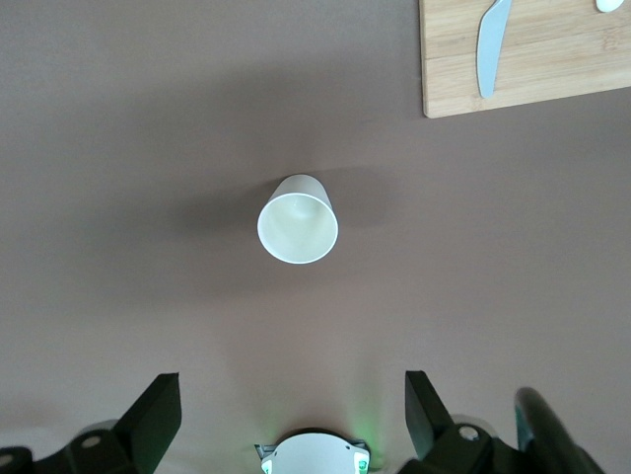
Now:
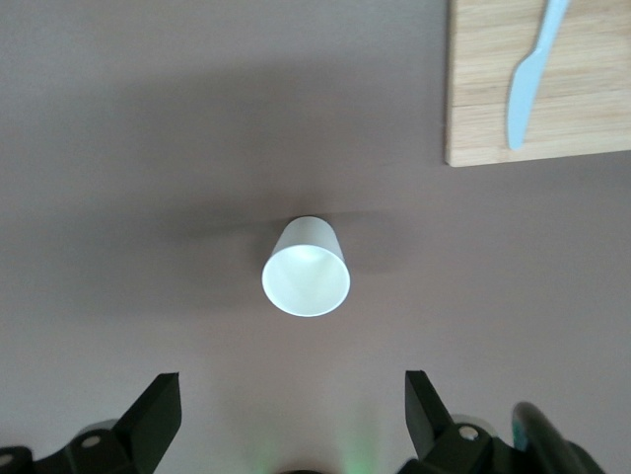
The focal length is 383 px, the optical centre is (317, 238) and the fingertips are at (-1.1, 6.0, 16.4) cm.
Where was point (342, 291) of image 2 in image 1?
[333, 237]
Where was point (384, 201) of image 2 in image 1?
[368, 156]
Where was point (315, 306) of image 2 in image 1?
[309, 254]
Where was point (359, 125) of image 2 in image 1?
[340, 84]
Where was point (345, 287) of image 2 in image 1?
[334, 232]
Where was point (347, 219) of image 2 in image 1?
[335, 176]
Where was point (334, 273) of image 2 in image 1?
[325, 223]
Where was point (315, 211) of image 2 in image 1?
[304, 170]
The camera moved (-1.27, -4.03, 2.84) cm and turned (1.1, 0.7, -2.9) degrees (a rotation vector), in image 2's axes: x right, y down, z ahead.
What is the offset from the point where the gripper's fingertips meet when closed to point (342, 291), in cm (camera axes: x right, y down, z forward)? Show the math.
Match in image 1: (333, 237)
Lens distortion: small
Corrected for the turn = (333, 237) rotated by (-1.1, -0.7, 2.9) degrees = (328, 245)
Parallax in y = 245 - 291 = -46 px
Pixels from centre = 245 - 238 = 7 px
Depth = (focal length × move down - pixels from centre × move ahead) / parallax = (383 × (-4.03) - 7 × 2.84) / (-46) = (-1543.49 - 19.88) / (-46) = -1563.37 / (-46) = 34.0 cm
Right of the camera = (x - centre x) × depth / focal length = (342 - 317) × 34.0 / 383 = 2.2 cm
Down from the camera = (y - centre y) × depth / focal length = (291 - 238) × 34.0 / 383 = 4.7 cm
From the fingertips = (right, down, depth) - fingertips = (2.2, 4.7, 34.0) - (-1.1, 6.0, 16.4) = (3.3, -1.3, 17.6) cm
Between the fingers? no
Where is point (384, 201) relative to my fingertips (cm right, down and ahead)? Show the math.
Match in image 1: (368, 156)
Lens distortion: small
Corrected for the turn = (368, 156) rotated by (-1.1, -0.7, 2.9) degrees = (367, 166)
Parallax in y = 166 - 201 = -35 px
Pixels from centre = 166 - 238 = -72 px
Depth = (focal length × move down - pixels from centre × move ahead) / parallax = (383 × (-4.03) - (-72) × 2.84) / (-35) = (-1543.49 - (-204.48)) / (-35) = -1339.01 / (-35) = 38.3 cm
Right of the camera = (x - centre x) × depth / focal length = (384 - 317) × 38.3 / 383 = 6.7 cm
Down from the camera = (y - centre y) × depth / focal length = (201 - 238) × 38.3 / 383 = -3.7 cm
From the fingertips = (right, down, depth) - fingertips = (6.7, -3.7, 38.3) - (-1.1, 6.0, 16.4) = (7.8, -9.7, 21.9) cm
Between the fingers? no
